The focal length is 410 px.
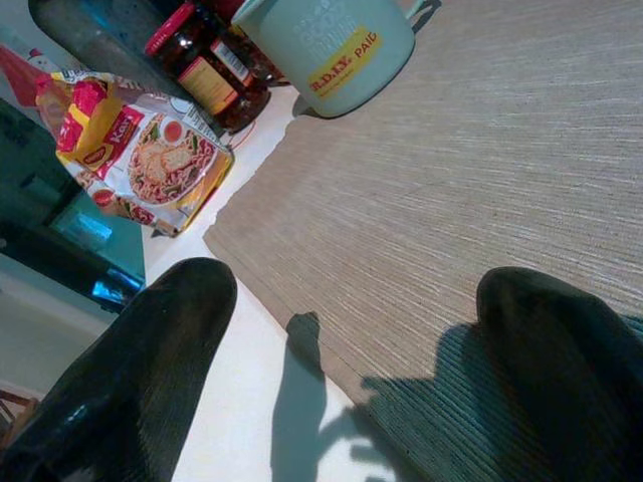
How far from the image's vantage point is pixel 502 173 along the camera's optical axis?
0.437 ft

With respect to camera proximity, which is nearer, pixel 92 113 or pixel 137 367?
pixel 137 367

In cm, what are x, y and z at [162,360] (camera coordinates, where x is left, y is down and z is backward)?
(2.6, 1.9, -6.6)

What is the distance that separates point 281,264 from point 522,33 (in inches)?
5.74

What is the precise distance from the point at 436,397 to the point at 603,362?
0.162 ft

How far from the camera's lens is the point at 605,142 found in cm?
11.4

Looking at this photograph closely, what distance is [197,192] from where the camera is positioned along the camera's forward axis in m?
0.334

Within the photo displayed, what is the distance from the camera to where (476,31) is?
7.97 inches

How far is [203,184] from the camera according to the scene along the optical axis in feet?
1.101

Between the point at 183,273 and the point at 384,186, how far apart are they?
11.0 cm

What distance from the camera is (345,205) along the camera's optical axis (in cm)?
18.9

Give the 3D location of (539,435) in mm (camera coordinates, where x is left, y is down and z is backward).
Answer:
(-41, 38, -80)

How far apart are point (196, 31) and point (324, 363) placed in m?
0.328

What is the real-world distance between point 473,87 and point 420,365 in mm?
123

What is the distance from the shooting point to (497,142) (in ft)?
0.472

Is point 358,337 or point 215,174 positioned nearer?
point 358,337

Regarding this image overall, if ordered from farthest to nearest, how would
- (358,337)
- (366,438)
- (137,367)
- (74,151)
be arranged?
1. (74,151)
2. (358,337)
3. (366,438)
4. (137,367)

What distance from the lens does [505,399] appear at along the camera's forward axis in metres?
0.092

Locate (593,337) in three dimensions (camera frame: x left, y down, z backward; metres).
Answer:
(-0.041, 0.015, -0.064)

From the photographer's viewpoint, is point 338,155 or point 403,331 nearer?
point 403,331

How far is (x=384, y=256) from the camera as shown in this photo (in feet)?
0.487

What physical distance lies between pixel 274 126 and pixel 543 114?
23.7 centimetres

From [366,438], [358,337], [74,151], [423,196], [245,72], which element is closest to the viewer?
[366,438]
